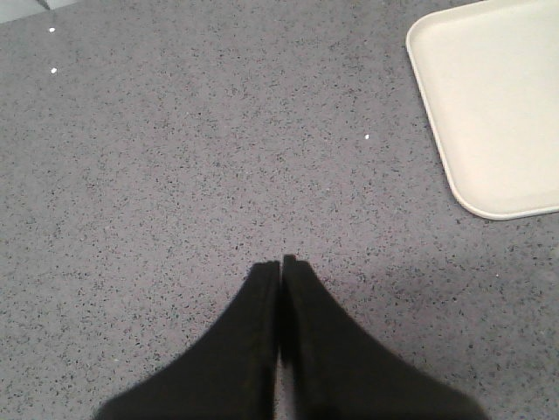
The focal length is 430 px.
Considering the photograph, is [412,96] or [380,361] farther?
[412,96]

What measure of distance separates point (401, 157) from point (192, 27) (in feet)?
0.986

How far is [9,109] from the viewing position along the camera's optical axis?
521 mm

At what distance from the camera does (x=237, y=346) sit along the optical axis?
7.6cm

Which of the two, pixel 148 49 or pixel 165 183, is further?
pixel 148 49

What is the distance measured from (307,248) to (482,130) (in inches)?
7.10

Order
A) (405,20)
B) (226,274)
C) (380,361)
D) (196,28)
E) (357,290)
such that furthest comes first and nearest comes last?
(196,28), (405,20), (226,274), (357,290), (380,361)

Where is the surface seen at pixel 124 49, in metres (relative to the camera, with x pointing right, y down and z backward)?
(-0.189, -0.171, -0.523)

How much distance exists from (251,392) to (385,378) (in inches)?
0.81

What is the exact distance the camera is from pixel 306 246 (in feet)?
1.179

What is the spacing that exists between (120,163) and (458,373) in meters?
0.357

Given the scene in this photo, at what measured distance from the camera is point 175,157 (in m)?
0.432

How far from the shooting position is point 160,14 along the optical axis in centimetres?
53.8

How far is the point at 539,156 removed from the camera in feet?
1.140

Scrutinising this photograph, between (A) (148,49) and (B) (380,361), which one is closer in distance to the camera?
(B) (380,361)

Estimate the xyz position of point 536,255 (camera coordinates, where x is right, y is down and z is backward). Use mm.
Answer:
(188, 47, -317)

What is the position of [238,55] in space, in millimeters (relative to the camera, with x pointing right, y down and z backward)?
(-46, -149, -476)

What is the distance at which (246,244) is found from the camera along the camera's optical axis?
372mm

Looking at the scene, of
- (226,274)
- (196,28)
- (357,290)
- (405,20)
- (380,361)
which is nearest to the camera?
(380,361)

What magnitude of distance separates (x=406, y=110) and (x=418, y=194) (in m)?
0.086

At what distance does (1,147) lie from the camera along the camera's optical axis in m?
0.495

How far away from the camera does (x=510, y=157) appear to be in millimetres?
353
